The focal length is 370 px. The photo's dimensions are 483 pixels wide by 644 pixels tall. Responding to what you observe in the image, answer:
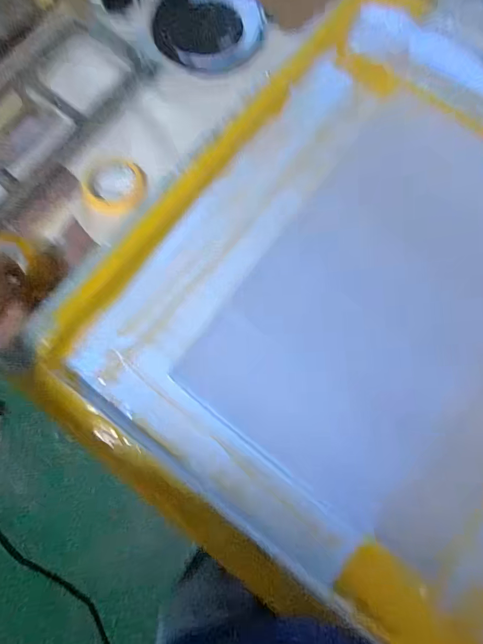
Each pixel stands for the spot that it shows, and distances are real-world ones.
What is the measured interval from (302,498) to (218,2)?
874 mm

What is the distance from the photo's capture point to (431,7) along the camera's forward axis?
61.1 centimetres

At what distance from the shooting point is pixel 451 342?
0.535 metres

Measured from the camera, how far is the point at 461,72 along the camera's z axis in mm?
649

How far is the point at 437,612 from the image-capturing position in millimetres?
465

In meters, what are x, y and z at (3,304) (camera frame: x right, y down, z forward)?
(-0.301, -0.022, 0.464)

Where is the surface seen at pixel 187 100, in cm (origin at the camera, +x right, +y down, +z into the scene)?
(-10.0, -40.7, 67.6)

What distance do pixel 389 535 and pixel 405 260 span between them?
0.405m

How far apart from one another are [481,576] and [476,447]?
0.505 feet

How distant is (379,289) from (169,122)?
0.480 meters

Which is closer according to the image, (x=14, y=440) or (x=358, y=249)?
(x=14, y=440)

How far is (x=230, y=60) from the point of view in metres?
0.688

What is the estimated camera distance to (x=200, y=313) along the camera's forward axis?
57.5 centimetres

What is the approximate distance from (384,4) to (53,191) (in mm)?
657

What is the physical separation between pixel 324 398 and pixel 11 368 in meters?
0.457

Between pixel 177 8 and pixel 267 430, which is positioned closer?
pixel 267 430

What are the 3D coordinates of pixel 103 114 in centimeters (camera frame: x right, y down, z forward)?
(-24.8, -37.3, 66.0)

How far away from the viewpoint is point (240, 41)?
691 mm

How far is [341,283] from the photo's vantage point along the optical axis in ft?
2.023

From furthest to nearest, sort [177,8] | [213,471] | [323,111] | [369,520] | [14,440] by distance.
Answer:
[177,8] > [323,111] > [369,520] > [213,471] > [14,440]

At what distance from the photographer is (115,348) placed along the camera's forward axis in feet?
1.656

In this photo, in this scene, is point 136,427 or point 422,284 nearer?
point 136,427

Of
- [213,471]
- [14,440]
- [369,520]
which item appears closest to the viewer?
[14,440]
